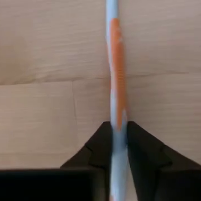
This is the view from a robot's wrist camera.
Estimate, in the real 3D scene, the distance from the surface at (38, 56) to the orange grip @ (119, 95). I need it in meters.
0.049 meters.
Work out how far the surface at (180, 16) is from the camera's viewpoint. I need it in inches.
3.5 inches.
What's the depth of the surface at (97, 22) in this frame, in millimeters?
93 millimeters.
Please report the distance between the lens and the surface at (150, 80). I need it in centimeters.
9.5 centimeters.
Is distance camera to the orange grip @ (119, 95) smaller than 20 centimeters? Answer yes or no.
Yes.
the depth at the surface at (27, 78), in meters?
0.102 meters.
